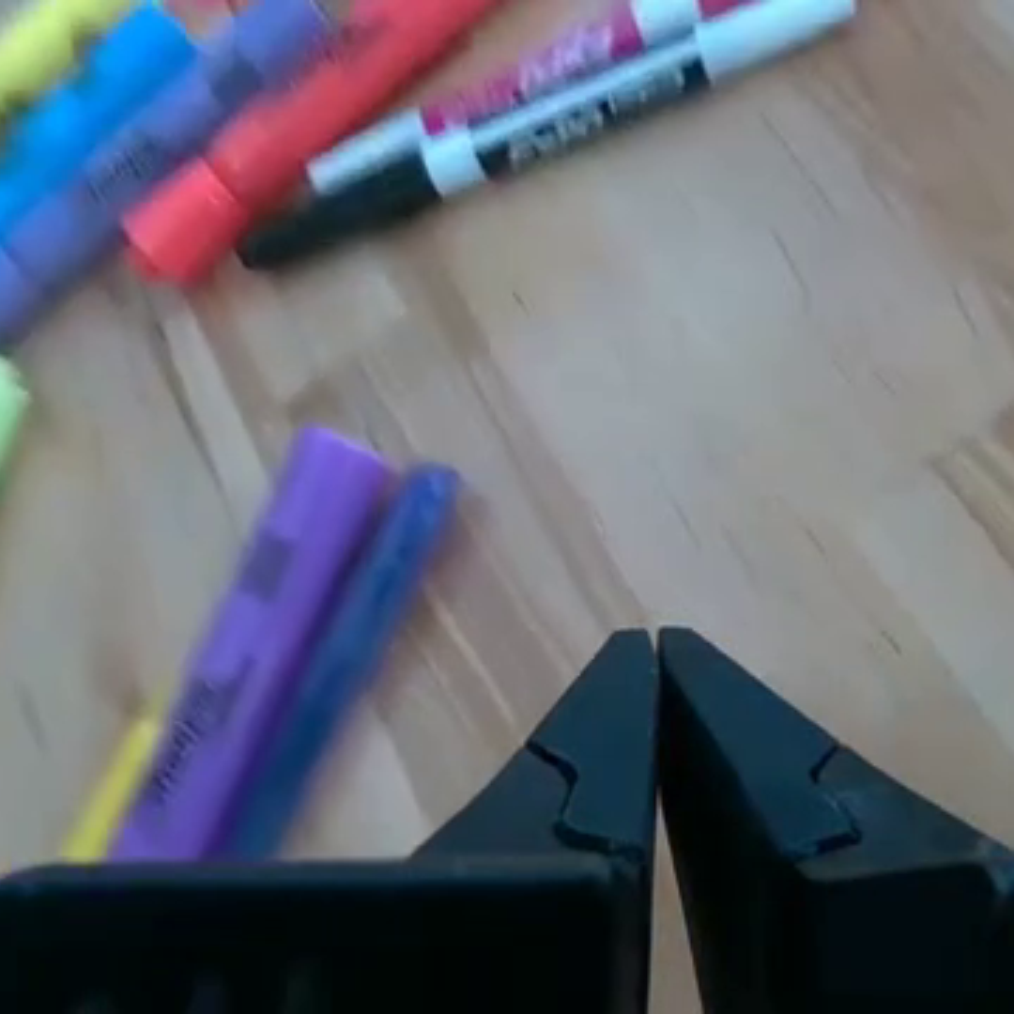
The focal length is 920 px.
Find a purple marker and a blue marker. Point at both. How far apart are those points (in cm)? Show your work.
Purple marker: pixel (235, 694), depth ≈ 16.1 cm
Blue marker: pixel (347, 652), depth ≈ 16.2 cm
Difference across the image ≈ 2.1 cm
Depth difference = 16.2 − 16.1 = 0.1 cm
Straight-line distance = √(difference across the image² + depth difference²) = √(2.1² + 0.1²) = 2.1 cm
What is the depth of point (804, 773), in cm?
6.9
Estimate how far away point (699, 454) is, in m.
0.163
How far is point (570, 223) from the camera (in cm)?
18.5
